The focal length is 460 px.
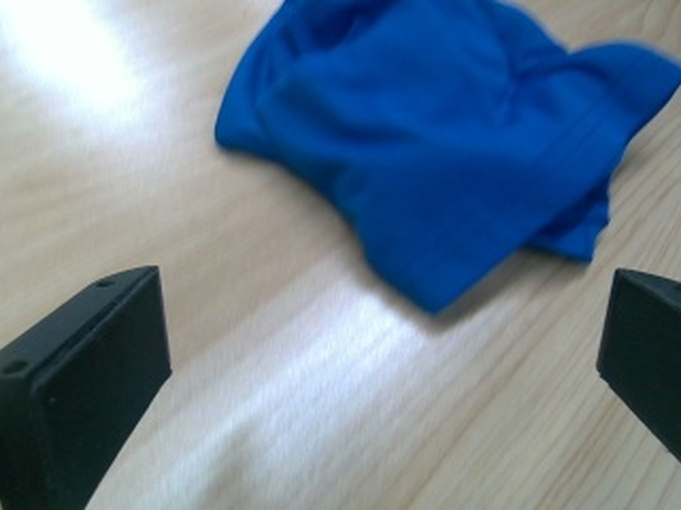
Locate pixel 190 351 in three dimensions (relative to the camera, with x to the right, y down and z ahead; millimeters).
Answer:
(-48, 31, 148)

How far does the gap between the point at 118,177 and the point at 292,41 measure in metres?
0.10

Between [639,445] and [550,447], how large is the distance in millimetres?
27

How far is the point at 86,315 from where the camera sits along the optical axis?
0.233 ft

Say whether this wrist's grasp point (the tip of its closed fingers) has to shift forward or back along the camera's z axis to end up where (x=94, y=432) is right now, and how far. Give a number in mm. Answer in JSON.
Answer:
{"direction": "back", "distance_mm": 45}

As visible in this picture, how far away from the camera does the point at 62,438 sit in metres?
0.06

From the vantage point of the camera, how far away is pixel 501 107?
0.18m

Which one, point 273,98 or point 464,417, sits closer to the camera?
point 464,417

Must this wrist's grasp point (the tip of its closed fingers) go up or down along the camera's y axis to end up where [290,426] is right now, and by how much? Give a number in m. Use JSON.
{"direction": "down", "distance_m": 0.043}

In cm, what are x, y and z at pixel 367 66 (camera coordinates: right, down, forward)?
(1.0, -7.3, 17.9)

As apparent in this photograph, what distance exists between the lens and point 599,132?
17.4 centimetres

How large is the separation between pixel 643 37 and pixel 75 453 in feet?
1.09

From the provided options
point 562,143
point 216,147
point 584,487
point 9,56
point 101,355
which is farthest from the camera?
point 9,56

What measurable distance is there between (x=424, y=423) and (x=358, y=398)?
21 millimetres

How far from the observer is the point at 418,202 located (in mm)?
156

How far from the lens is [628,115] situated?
0.18 m

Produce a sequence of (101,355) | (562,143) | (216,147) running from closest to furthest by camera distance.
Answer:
1. (101,355)
2. (562,143)
3. (216,147)

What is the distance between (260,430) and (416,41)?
154 millimetres

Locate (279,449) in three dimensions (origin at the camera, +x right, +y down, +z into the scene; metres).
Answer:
(-0.017, 0.056, 0.132)

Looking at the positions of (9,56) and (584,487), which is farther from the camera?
(9,56)

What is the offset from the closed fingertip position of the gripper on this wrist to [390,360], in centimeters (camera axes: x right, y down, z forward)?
(0.6, 2.6, 3.5)

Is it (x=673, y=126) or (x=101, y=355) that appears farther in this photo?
(x=673, y=126)

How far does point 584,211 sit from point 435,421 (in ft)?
0.31

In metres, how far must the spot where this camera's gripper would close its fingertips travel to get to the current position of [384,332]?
0.04

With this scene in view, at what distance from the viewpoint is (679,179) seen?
199mm

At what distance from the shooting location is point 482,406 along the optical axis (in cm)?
14.1

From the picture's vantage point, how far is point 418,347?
0.496 ft
